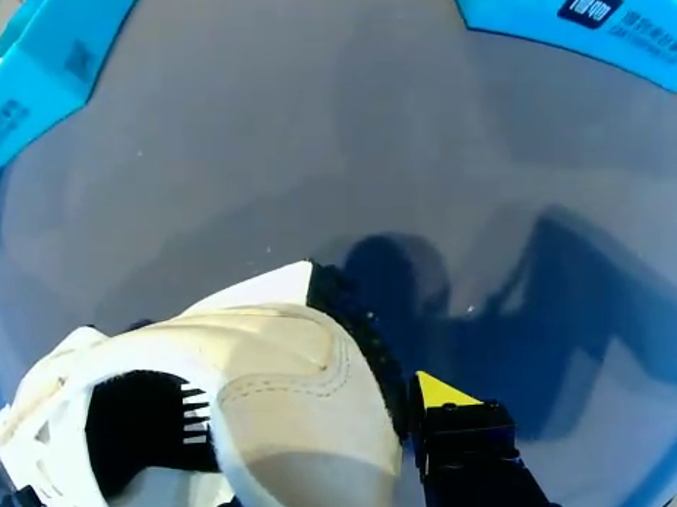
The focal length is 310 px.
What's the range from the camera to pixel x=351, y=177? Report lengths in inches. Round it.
Its depth is about 8 inches.
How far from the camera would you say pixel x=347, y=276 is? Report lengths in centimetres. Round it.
About 19 centimetres.
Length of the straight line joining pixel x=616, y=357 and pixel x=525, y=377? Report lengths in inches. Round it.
Close to 4 inches.
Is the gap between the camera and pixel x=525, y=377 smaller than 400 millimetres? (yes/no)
yes
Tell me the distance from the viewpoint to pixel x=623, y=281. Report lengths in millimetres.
Somewhere near 177 millimetres.
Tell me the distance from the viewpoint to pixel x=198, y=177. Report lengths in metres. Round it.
Estimated at 0.21 metres.
